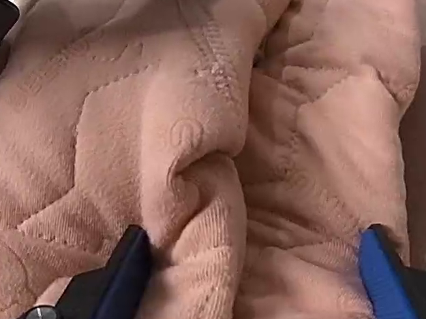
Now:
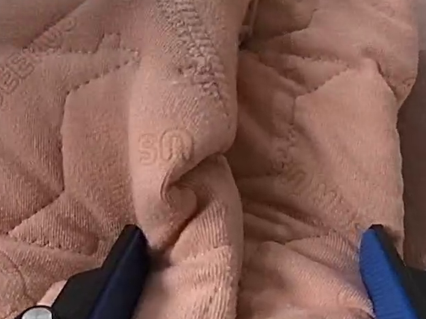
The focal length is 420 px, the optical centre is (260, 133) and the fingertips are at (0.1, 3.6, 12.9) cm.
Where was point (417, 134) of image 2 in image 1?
out of view
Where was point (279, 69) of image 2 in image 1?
[282, 80]
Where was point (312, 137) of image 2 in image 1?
[314, 144]
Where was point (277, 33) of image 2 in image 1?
[283, 49]
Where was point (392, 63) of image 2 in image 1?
[393, 69]
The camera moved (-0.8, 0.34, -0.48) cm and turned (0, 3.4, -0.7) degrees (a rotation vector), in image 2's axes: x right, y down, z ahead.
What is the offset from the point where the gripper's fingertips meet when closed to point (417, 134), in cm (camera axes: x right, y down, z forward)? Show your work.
Match in image 1: out of view, so can't triangulate
Estimated depth ≈ 17.0 cm
Right of the camera ≈ 6.7 cm
Down from the camera ≈ 0.0 cm
Offset = (right, down, depth) - fingertips = (6.7, 0.0, 17.0) - (0.1, 3.6, 12.9) = (6.6, -3.6, 4.1) cm
Between the fingers? no
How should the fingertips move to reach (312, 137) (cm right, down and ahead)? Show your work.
Match in image 1: (314, 144)
Lens distortion: small
Without the rotation = (314, 144) rotated by (0, -3.4, 0.7) degrees = (289, 144)
Shift in x = 289 - 312 = -23 px
Pixels from centre = 289 - 260 = 29 px
Depth = (focal length * move right - pixels from centre * move ahead) / shift = (420 * (-0.8) - 29 * (-0.48)) / (-23) = (-336 - (-13.92)) / (-23) = -322.08 / (-23) = 14.0 cm
Right of the camera = (x - centre x) * depth / focal length = (312 - 260) * 14.0 / 420 = 1.7 cm
Down from the camera = (y - centre y) * depth / focal length = (137 - 133) * 14.0 / 420 = 0.1 cm
Offset = (right, down, depth) - fingertips = (1.7, 0.1, 14.0) - (0.1, 3.6, 12.9) = (1.6, -3.5, 1.1) cm
Between the fingers? no
